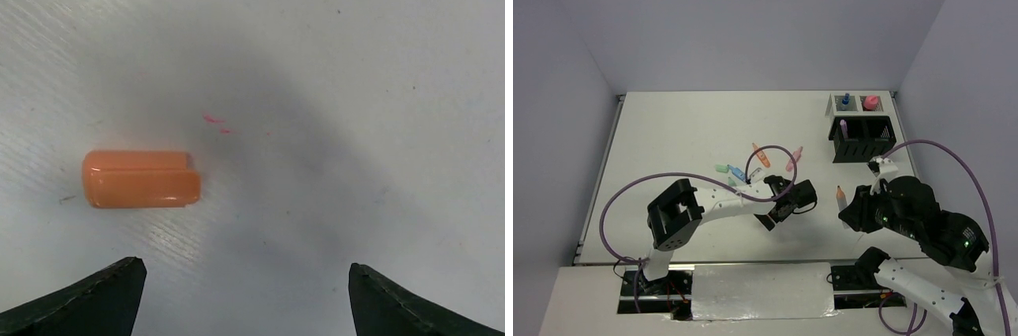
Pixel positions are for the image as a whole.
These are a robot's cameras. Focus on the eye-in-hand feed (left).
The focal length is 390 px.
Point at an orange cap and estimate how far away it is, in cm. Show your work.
Position in the image: (140, 177)
Edges: (82, 179), (201, 179)
Apparent size = 201 - 82 = 119 px
Physical size ~ 4.6 cm
Depth = focal length * physical size / apparent size = 390 * 4.6 / 119 = 15.1 cm
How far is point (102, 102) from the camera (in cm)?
15.0
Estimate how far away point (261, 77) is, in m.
0.161
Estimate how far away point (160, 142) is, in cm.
16.2
